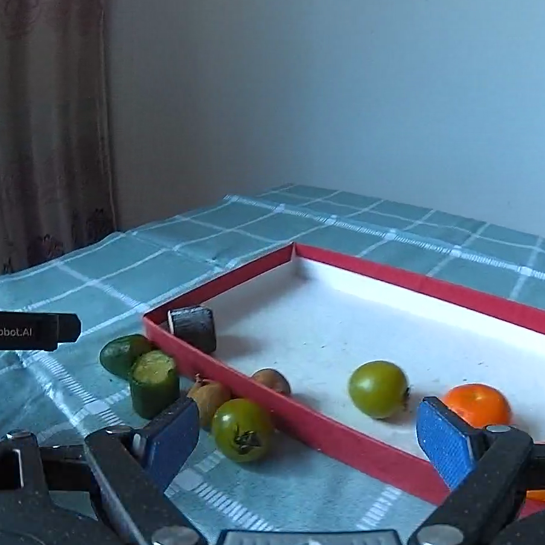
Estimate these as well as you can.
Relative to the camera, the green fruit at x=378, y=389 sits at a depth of 25.3 cm.
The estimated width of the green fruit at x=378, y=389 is 3.4 cm.
